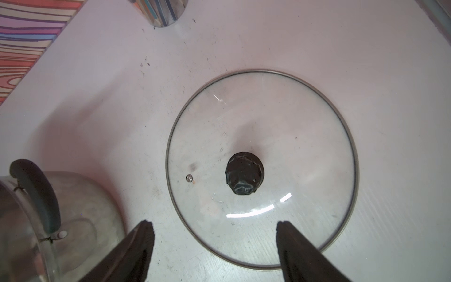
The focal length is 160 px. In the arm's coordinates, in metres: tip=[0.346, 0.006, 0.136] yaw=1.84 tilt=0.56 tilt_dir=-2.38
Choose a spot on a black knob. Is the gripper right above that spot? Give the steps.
Black knob: at (245, 171)
Where the gripper would land: (240, 194)
Offset right in the picture: about 0.005 m
Offset up in the picture: about 0.023 m
Picture right, in the arm's axes = (cos(yaw), sin(yaw)) = (cos(1.84), sin(1.84)) = (-0.266, 0.964)
Picture up, in the arm's axes = (-sin(yaw), cos(yaw)) = (-0.964, -0.266)
Move = offset right * picture right + offset up * picture up = 0.005 * (-0.266, 0.964) + 0.023 * (-0.964, -0.266) = (-0.024, -0.001) m
Target = tip + move = (0.346, 0.006) + (-0.024, -0.001) = (0.322, 0.005) m
Length of the move = sqrt((-0.024)^2 + (-0.001)^2) = 0.024 m
Lined up (within 0.02 m)? 0.024 >= 0.02, so no
